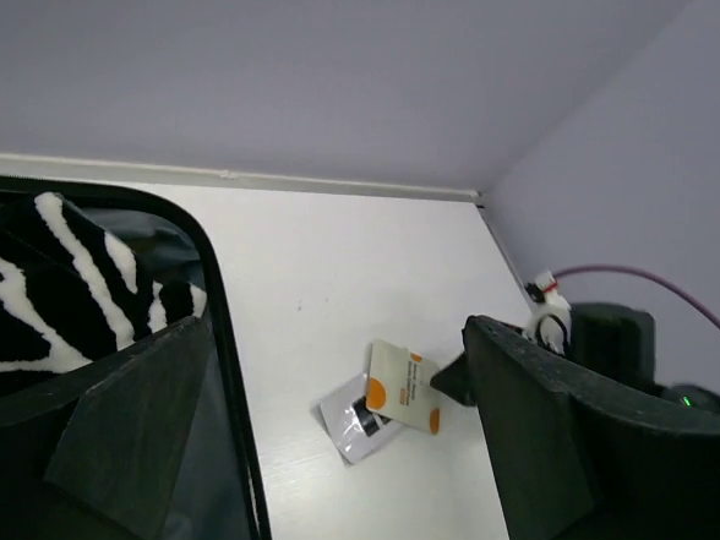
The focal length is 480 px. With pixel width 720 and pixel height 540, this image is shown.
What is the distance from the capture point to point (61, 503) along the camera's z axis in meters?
0.076

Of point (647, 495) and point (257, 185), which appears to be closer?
point (647, 495)

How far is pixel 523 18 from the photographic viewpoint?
616mm

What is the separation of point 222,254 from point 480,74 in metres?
0.438

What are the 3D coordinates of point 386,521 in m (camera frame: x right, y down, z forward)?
(0.028, 0.270, 0.513)

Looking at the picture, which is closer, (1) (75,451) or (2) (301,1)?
(1) (75,451)

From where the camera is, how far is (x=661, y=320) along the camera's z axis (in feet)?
2.421

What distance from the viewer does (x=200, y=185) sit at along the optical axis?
639 millimetres

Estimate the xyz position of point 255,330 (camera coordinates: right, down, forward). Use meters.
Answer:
(-0.122, 0.070, 0.559)

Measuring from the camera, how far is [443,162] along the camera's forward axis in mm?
852

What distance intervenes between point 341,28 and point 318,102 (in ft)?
0.350

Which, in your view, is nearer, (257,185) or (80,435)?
(80,435)

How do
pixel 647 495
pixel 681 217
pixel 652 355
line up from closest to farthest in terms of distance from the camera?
pixel 647 495 → pixel 652 355 → pixel 681 217

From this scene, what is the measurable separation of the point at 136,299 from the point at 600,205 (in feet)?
2.409

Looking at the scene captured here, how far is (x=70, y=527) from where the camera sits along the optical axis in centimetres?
7.8

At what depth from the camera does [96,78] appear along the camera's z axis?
19.16 inches

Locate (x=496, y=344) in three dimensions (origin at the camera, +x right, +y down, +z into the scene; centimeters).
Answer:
(3.4, 1.9, 12.1)

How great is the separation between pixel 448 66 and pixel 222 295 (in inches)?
17.39

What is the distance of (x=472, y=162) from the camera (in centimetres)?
88.5

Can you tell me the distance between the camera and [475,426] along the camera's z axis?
0.646 m

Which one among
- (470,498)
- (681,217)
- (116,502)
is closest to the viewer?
(116,502)

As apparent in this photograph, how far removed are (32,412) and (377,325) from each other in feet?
1.931

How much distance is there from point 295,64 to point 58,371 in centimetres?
40.7
